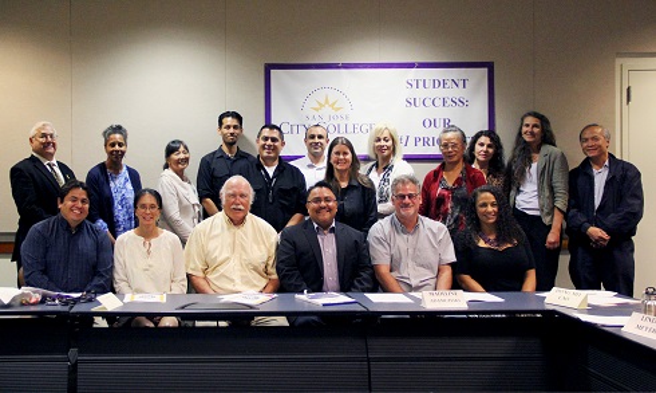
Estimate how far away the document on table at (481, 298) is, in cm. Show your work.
Edges: (464, 298), (504, 299)
Physical size ≈ 17.6 cm
Size in pixels = √((504 - 464)² + (299 - 298)²) = 40 px
Focal length ≈ 630 px
Depth = focal length × physical size / size in pixels = 630 × 17.6 / 40 = 277.2 cm
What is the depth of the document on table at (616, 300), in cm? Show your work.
Edges: (587, 300), (639, 302)
Physical size ≈ 22.9 cm
Size in pixels = √((639 - 587)² + (302 - 300)²) = 52 px
Depth = focal length × physical size / size in pixels = 630 × 22.9 / 52 = 277.4 cm
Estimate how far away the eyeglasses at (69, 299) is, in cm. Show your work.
Edges: (43, 299), (94, 299)
Physical size ≈ 22.0 cm
Size in pixels = 94 - 43 = 51 px
Depth = focal length × physical size / size in pixels = 630 × 22.0 / 51 = 271.8 cm
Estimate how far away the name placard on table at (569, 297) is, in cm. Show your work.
Edges: (545, 295), (588, 302)
Physical size ≈ 18.3 cm
Size in pixels = √((588 - 545)² + (302 - 295)²) = 44 px
Depth = focal length × physical size / size in pixels = 630 × 18.3 / 44 = 262.0 cm
